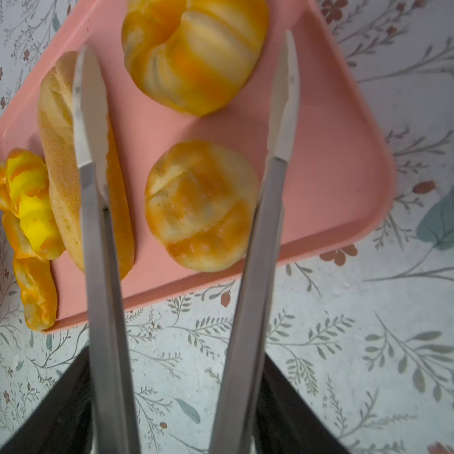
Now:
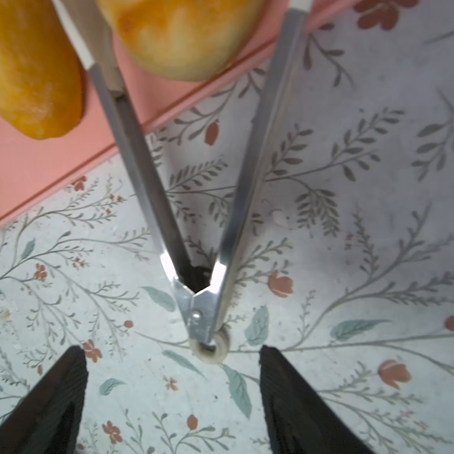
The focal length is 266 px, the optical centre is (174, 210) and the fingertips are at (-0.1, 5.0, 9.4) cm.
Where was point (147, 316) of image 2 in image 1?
[178, 422]
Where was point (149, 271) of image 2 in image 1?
[180, 387]
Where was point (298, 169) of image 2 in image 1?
[286, 340]
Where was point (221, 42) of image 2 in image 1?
[233, 259]
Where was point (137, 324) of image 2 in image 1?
[170, 426]
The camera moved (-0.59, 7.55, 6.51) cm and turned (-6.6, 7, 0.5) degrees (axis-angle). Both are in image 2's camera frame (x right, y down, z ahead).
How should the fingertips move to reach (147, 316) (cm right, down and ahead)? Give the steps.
Match in image 1: (178, 422)
Lens distortion: small, but non-square pixels can throw off triangulation
Depth ≈ 17.7 cm
Right of the camera ≈ -1.7 cm
Down from the camera ≈ 6.6 cm
Offset = (right, down, depth) − fingertips = (-1.7, 6.6, 17.7) − (-0.1, 5.0, 9.4) = (-1.6, 1.6, 8.3) cm
Between the fingers? no
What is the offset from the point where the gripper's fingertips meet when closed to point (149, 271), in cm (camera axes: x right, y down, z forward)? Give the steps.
Match in image 1: (180, 387)
Lens distortion: small, but non-square pixels can throw off triangulation
Depth ≈ 17.1 cm
Right of the camera ≈ -1.6 cm
Down from the camera ≈ 3.6 cm
Offset = (right, down, depth) − fingertips = (-1.6, 3.6, 17.1) − (-0.1, 5.0, 9.4) = (-1.5, -1.4, 7.7) cm
Between the fingers? no
